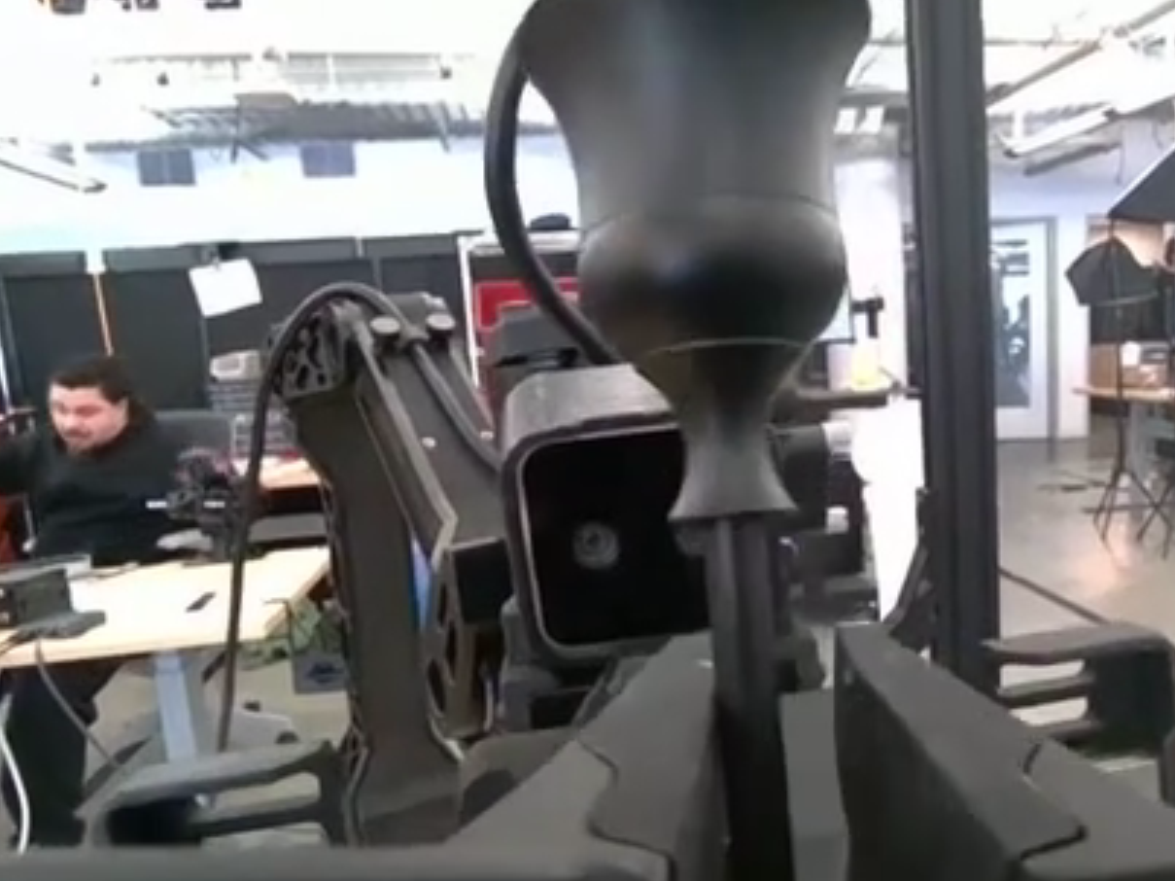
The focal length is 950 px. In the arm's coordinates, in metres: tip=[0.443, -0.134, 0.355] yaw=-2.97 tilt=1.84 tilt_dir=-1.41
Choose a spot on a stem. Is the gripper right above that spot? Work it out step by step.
Stem: at (747, 646)
Where the gripper would land: (789, 671)
Offset right in the image ≈ -0.005 m
Offset up in the image ≈ -0.010 m (measured parallel to the ground, though from here the point appears above the landing spot)
Image right, in the arm's axes = (cos(yaw), sin(yaw)) = (cos(-2.97), sin(-2.97)) = (-0.985, -0.171)
Image up, in the arm's axes = (-sin(yaw), cos(yaw)) = (0.171, -0.985)
Move = offset right · image right + offset up · image up = -0.005 · (-0.985, -0.171) + (-0.010) · (0.171, -0.985) = (0.003, 0.011) m
Goal = tip + move = (0.443, -0.134) + (0.003, 0.011) = (0.446, -0.123) m
Distance to move = √(0.003² + 0.011²) = 0.011 m
Lined up (within 0.02 m)? 0.011 < 0.02, so yes
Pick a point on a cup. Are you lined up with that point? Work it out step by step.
Cup: at (695, 150)
Where the gripper would land: (789, 671)
Offset right in the image ≈ -0.008 m
Offset up in the image ≈ -0.006 m (measured parallel to the ground, though from here the point appears above the landing spot)
Image right, in the arm's axes = (cos(yaw), sin(yaw)) = (cos(-2.97), sin(-2.97)) = (-0.985, -0.171)
Image up, in the arm's axes = (-sin(yaw), cos(yaw)) = (0.171, -0.985)
Move = offset right · image right + offset up · image up = -0.008 · (-0.985, -0.171) + (-0.006) · (0.171, -0.985) = (0.007, 0.007) m
Goal = tip + move = (0.443, -0.134) + (0.007, 0.007) = (0.450, -0.127) m
Distance to move = √(0.007² + 0.007²) = 0.010 m
Lined up (within 0.02 m)? 0.010 < 0.02, so yes
